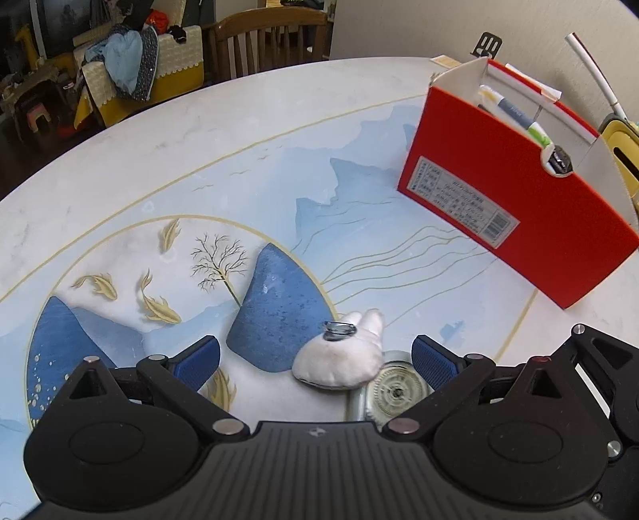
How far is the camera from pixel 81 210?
221mm

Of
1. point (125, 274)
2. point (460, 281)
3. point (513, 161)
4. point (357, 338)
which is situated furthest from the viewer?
point (460, 281)

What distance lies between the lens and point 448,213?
0.241 m

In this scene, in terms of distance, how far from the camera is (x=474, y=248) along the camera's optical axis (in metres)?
0.235

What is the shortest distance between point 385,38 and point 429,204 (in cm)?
85.0

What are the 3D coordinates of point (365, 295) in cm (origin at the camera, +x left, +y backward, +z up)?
(-3.3, -20.2, -2.0)

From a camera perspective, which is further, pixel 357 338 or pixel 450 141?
pixel 450 141

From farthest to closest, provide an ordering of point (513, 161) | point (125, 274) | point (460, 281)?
point (460, 281), point (125, 274), point (513, 161)

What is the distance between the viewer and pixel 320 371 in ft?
0.471

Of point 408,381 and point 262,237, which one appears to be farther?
point 262,237

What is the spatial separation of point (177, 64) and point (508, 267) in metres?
1.769

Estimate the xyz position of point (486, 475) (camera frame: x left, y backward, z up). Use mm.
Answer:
(-32, -39, -39)

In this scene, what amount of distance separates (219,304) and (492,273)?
8.48 inches

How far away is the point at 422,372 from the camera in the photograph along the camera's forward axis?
0.124 metres

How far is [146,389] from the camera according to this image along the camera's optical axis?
8.1 centimetres

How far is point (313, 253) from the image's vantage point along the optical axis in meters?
0.216

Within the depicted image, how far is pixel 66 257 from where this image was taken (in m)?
0.193

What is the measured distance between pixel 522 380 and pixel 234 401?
146 millimetres

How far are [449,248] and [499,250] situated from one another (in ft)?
0.163

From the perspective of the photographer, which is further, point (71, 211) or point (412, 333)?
point (71, 211)

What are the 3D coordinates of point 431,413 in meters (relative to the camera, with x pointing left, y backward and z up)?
(-0.028, -0.064, -0.036)

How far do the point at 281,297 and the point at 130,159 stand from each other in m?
0.234

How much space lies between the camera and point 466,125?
0.177 metres
